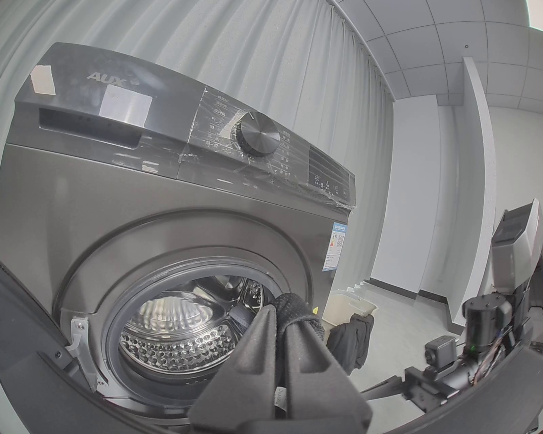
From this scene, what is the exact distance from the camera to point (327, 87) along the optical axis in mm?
1090

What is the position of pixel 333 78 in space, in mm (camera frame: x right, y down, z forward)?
(493, -1118, 1129)

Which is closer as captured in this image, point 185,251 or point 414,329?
point 185,251

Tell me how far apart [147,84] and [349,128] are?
5.137 ft

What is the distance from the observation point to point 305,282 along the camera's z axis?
346 mm

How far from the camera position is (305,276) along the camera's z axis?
0.34 meters

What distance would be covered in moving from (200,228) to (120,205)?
3.71 inches

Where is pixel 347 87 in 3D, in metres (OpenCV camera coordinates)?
(0.672, -1.160, 1.260)

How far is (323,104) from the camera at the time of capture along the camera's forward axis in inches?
42.65

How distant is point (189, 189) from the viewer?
0.599 feet

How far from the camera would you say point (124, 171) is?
139 mm

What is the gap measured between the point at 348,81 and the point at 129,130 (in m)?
1.84

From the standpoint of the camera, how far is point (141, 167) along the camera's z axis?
148mm

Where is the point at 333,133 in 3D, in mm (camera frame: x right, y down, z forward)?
(457, -622, 1180)

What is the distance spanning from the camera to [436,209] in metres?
1.70

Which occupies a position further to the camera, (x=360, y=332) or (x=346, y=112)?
(x=346, y=112)

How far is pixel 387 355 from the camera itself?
767mm

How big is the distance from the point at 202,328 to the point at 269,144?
0.60m

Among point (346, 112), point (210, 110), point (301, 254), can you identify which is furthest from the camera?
point (346, 112)

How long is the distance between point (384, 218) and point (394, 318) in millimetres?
1387

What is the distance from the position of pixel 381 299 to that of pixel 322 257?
1.97 m

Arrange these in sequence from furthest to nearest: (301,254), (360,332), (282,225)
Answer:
1. (360,332)
2. (301,254)
3. (282,225)

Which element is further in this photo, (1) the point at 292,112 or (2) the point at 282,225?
(1) the point at 292,112
